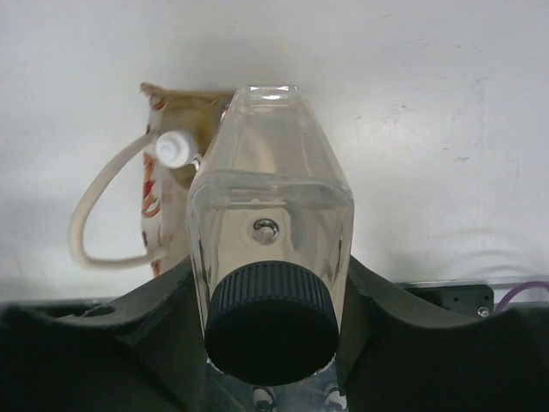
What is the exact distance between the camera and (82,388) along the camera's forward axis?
0.053m

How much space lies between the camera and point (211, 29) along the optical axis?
1.389 ft

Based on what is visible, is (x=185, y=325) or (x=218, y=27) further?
(x=218, y=27)

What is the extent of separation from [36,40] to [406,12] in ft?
1.588

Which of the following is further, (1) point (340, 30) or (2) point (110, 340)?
(1) point (340, 30)

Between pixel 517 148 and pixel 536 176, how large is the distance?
0.044m

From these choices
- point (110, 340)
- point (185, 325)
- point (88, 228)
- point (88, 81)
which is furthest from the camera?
point (88, 228)

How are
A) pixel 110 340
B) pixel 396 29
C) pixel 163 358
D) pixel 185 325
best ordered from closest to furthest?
pixel 110 340, pixel 163 358, pixel 185 325, pixel 396 29

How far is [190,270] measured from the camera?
0.366 ft

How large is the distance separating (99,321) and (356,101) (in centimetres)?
41.2

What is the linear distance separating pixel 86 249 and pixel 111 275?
5.6 centimetres

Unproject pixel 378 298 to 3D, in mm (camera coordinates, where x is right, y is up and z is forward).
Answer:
(27, -24, 85)

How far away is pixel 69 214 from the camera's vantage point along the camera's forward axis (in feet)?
1.693

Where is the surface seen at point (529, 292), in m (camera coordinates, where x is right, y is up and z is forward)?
(0.347, -0.118, 0.452)

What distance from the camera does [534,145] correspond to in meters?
0.406

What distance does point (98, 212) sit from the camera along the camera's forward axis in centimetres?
50.8

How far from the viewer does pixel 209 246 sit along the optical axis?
9.7 cm

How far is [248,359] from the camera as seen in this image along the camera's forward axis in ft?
0.288

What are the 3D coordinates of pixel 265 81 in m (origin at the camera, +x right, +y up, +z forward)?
(-0.012, 0.159, 0.430)

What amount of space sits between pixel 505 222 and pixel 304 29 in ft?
1.162

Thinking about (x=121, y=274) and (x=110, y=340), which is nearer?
(x=110, y=340)

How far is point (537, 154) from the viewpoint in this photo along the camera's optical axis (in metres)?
0.408
